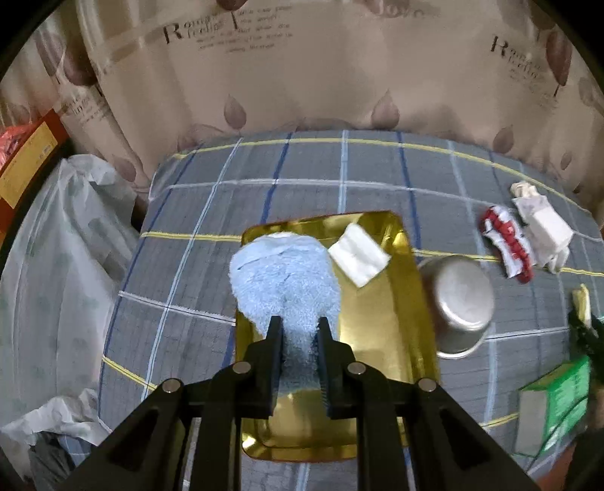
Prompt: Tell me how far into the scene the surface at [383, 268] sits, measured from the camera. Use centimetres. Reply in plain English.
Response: In this image, the depth of the surface at [383, 268] is roughly 23.5cm.

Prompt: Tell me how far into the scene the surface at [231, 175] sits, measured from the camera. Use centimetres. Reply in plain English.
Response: In this image, the depth of the surface at [231, 175] is roughly 36.6cm.

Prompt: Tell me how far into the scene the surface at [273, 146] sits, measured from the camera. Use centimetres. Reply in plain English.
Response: In this image, the depth of the surface at [273, 146] is roughly 38.7cm.

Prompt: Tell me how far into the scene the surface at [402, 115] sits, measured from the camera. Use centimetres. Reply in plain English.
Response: In this image, the depth of the surface at [402, 115] is roughly 32.6cm.

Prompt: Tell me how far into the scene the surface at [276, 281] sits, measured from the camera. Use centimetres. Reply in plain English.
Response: In this image, the depth of the surface at [276, 281] is roughly 14.1cm.

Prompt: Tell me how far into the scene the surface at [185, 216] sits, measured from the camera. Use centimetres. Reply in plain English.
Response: In this image, the depth of the surface at [185, 216] is roughly 33.6cm.

